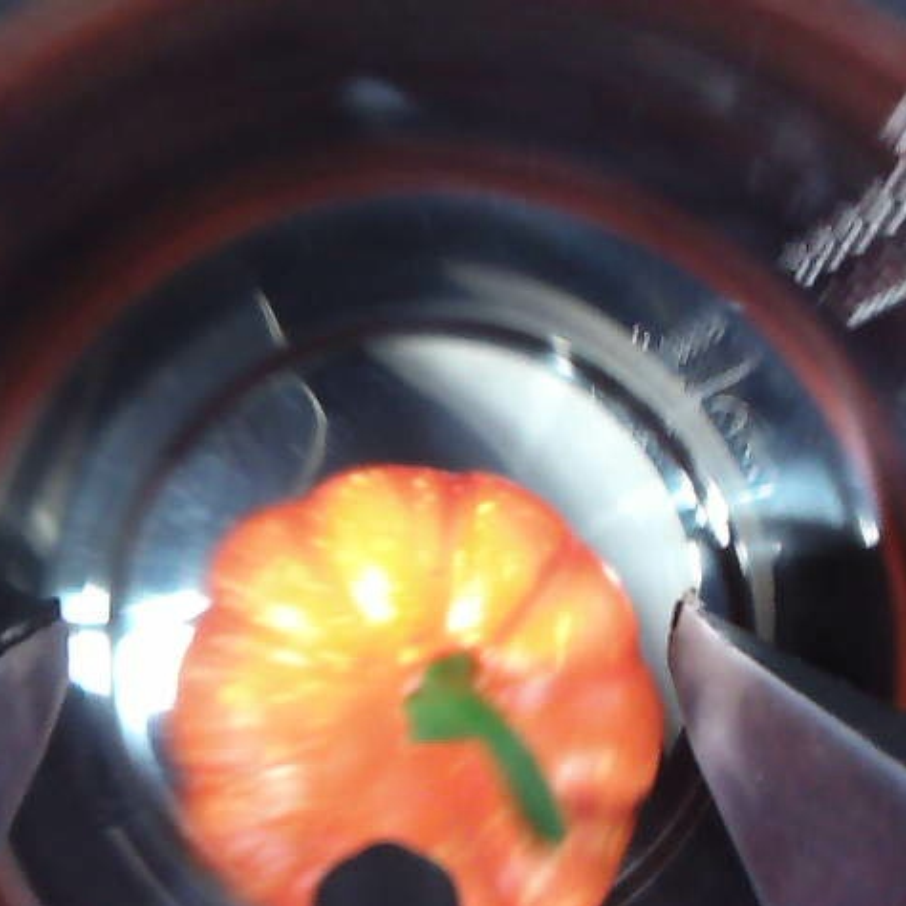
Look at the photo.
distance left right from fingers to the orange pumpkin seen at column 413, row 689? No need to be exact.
5 mm to the right.
